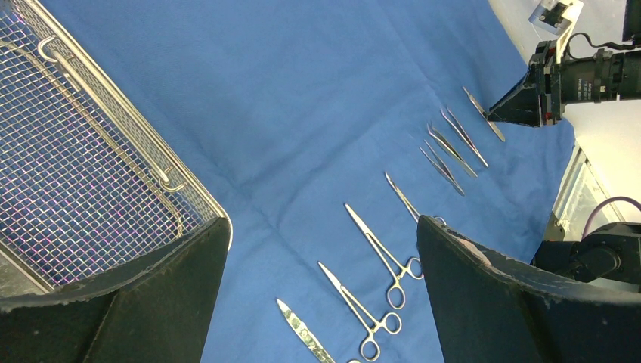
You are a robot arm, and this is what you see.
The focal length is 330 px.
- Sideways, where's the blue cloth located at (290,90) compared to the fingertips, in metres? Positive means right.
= -0.035
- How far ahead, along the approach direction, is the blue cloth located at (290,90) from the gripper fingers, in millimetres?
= 227
